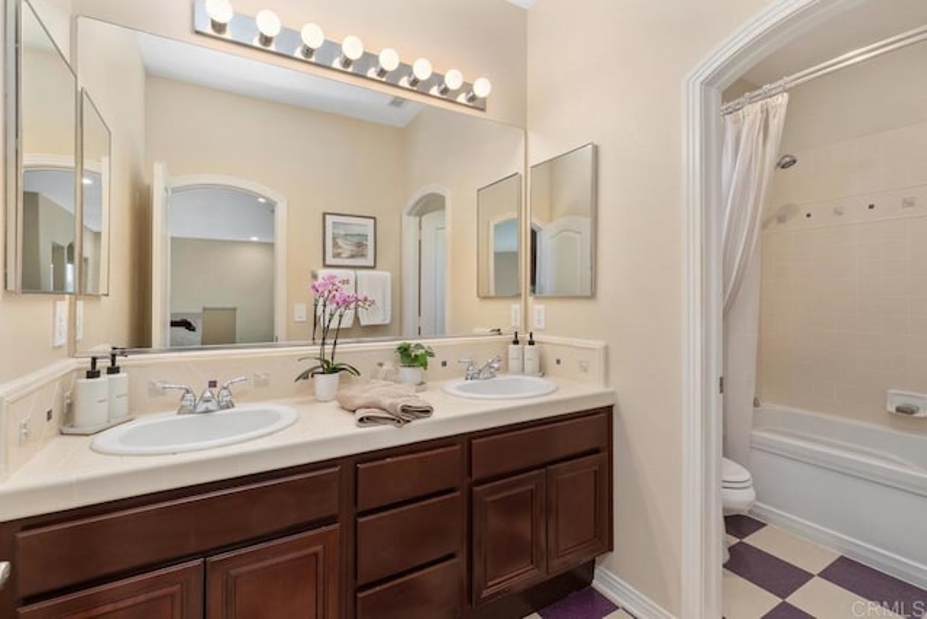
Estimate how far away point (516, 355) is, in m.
2.15
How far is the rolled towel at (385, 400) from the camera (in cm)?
136.6
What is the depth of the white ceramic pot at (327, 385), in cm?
158.4
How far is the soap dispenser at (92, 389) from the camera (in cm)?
119.7
